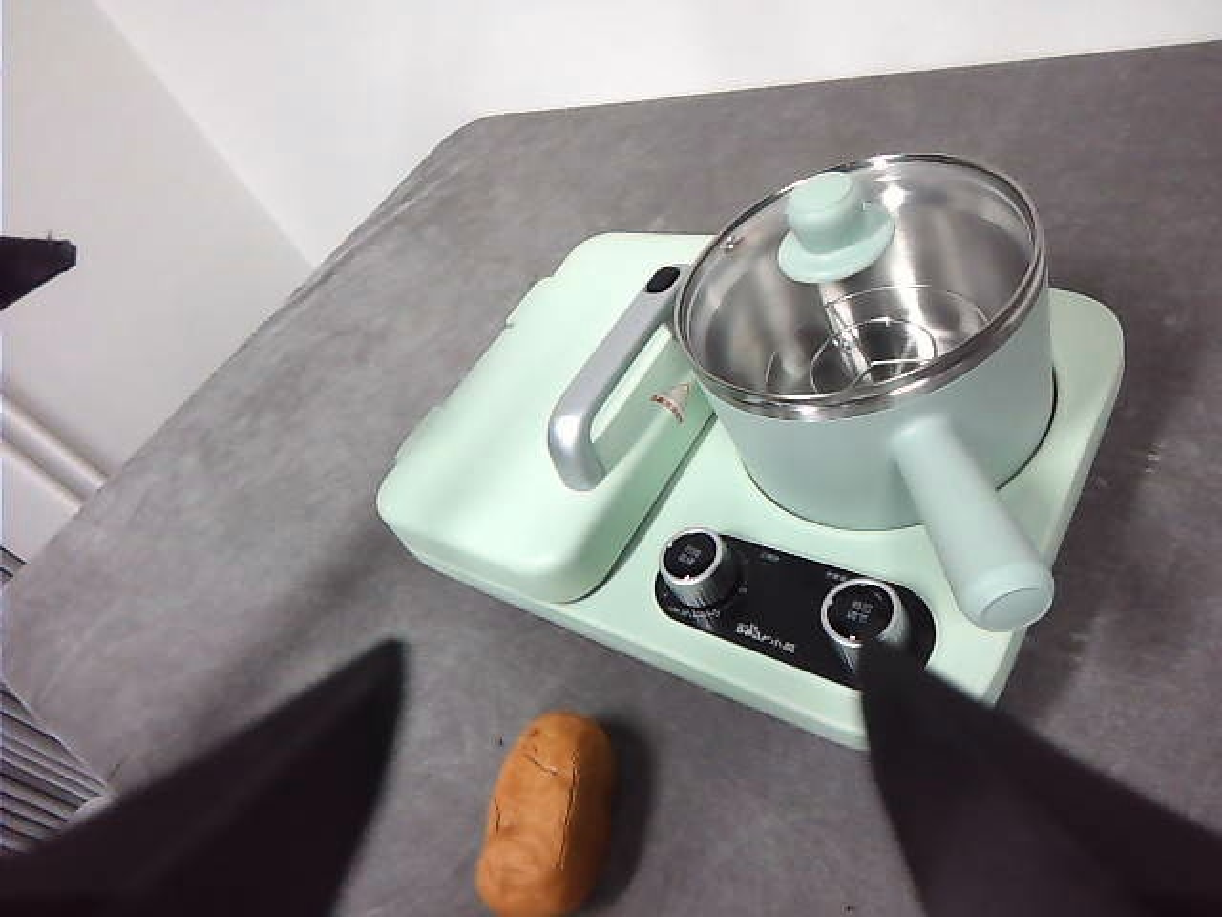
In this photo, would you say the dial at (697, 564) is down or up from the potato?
up

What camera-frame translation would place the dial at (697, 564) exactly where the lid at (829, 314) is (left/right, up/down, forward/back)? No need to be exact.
right 2 inches / up 5 inches / back 0 inches

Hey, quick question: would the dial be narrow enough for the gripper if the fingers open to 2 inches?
yes

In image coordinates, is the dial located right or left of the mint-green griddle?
right

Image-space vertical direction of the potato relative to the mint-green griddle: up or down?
down

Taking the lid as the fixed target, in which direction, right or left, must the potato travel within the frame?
right

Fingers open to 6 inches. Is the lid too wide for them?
no

